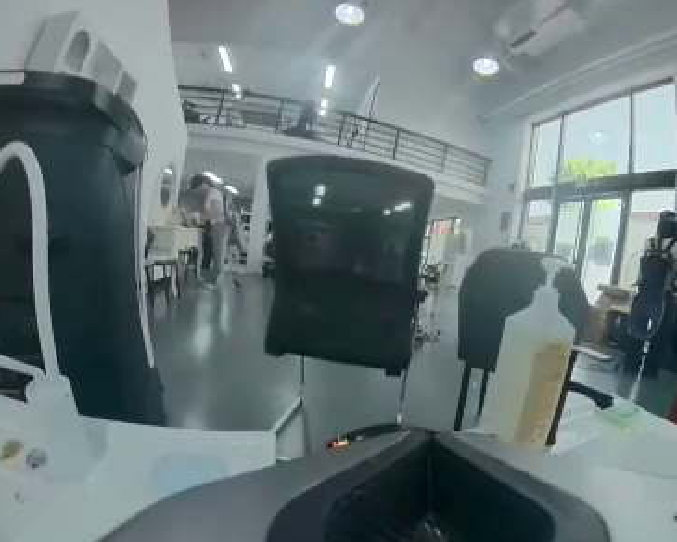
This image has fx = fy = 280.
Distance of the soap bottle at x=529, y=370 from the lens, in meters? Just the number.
0.29
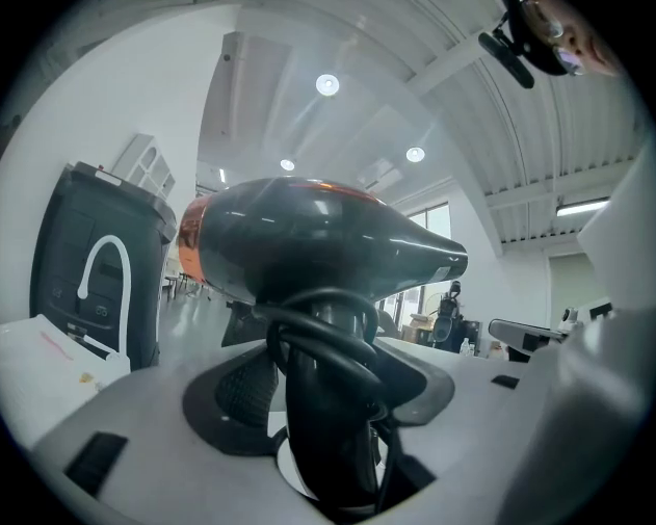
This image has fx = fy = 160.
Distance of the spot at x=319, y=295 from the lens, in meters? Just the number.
0.08
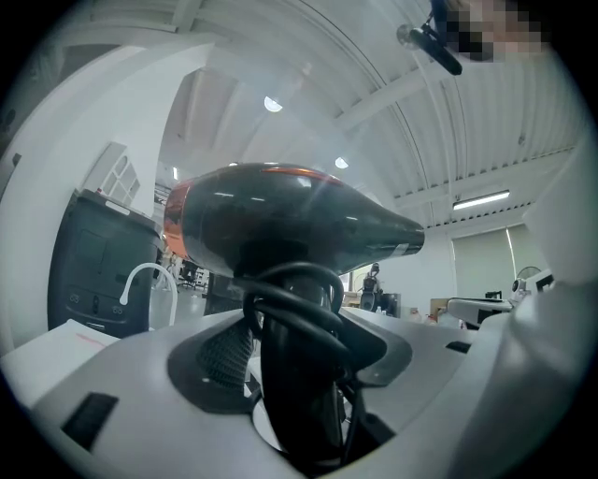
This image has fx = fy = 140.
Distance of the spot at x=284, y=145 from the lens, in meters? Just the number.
4.86
